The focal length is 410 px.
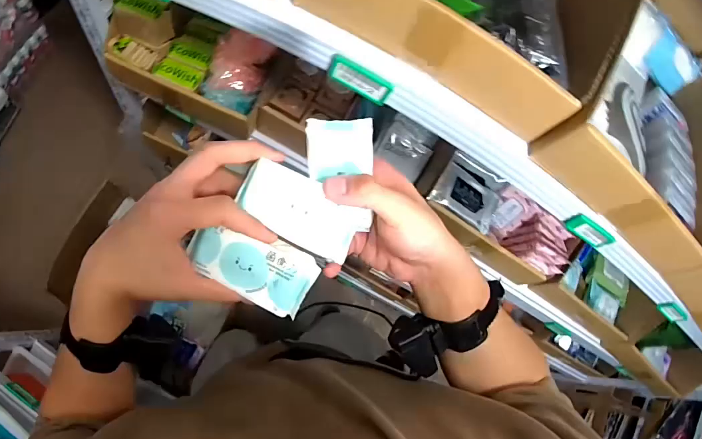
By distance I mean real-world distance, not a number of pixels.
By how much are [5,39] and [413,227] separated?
5.855 ft

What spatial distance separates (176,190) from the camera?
263mm

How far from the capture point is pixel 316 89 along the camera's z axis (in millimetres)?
714

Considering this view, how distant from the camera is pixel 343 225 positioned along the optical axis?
29.6 cm

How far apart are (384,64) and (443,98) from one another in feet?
0.243

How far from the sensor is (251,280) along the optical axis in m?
0.281

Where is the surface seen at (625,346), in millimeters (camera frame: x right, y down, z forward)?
(738, 327, 861)

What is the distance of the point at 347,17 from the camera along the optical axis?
0.389 metres

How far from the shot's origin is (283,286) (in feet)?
0.918

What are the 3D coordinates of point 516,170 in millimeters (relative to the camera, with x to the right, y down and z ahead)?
(203, -57, 465)

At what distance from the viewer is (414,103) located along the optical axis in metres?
0.439

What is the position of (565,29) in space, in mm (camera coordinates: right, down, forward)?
(281, -227, 423)

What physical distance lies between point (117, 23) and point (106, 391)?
60.1 cm

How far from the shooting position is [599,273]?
87.3 cm

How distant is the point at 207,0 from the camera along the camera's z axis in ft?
1.295

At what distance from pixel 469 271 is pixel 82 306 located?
32.1 centimetres

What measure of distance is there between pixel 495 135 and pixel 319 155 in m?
0.247
